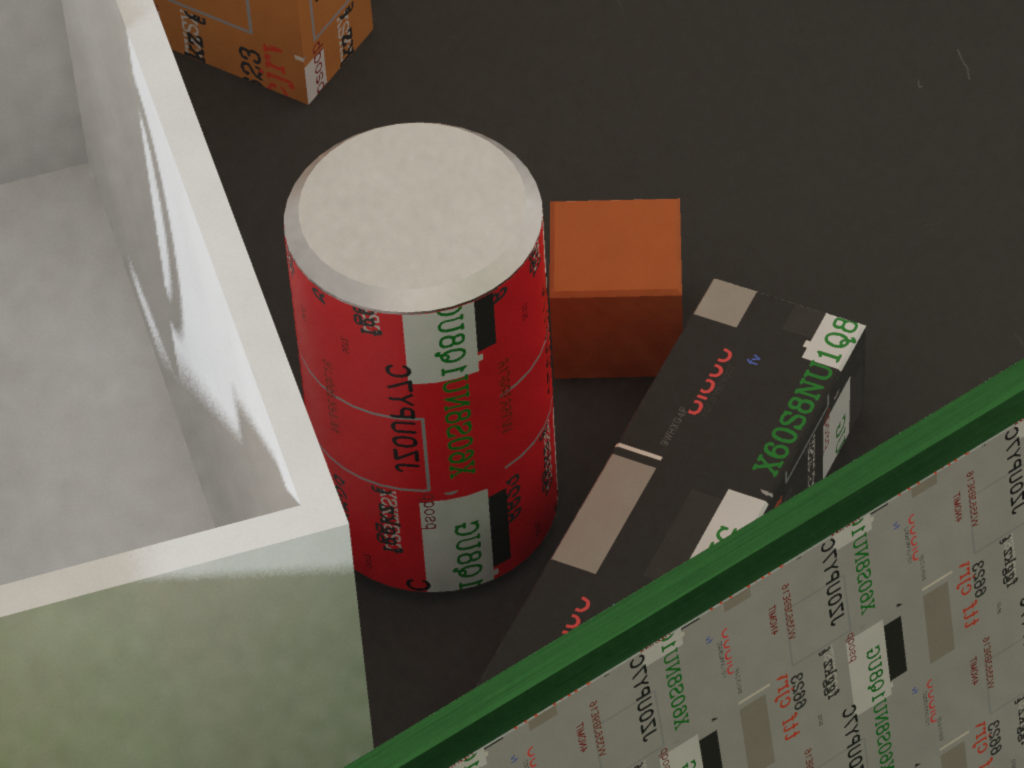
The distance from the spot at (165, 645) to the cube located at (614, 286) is 25.3 centimetres.
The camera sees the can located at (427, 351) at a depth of 112.2 centimetres.
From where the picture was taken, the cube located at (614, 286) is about 122.3 centimetres away.
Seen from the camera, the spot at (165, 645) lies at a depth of 101.0 centimetres.
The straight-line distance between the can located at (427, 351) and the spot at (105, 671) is 15.1 centimetres.
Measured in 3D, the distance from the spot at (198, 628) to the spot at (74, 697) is 3.3 centimetres.
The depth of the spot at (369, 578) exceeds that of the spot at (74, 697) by 18.6 centimetres.
